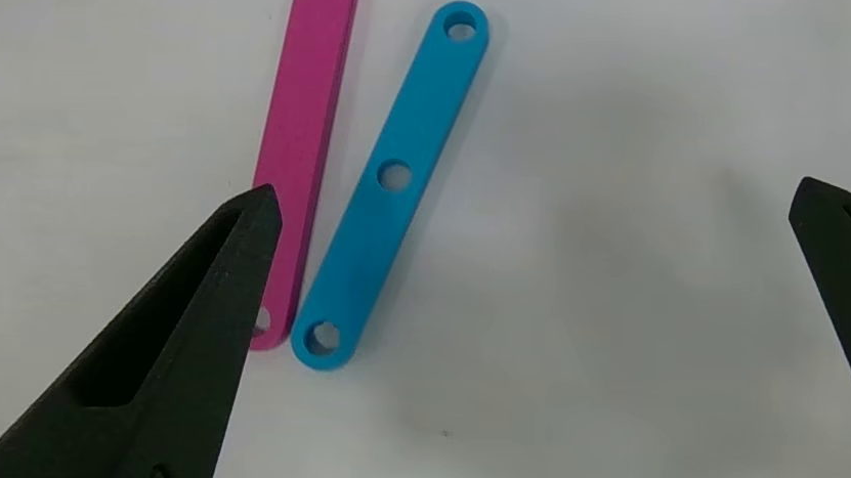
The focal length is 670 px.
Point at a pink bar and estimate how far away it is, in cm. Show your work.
Location: (308, 77)
Opposite edges: (261, 140), (326, 153)
Size in the image = √((326 - 261)² + (153 - 140)²) = 66 px
Actual size ≈ 2.0 cm
Depth = focal length · actual size / size in the image = 670 · 2.0 / 66 = 20.3 cm
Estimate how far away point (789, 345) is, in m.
0.186
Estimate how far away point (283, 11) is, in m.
0.217
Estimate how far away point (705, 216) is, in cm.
19.6
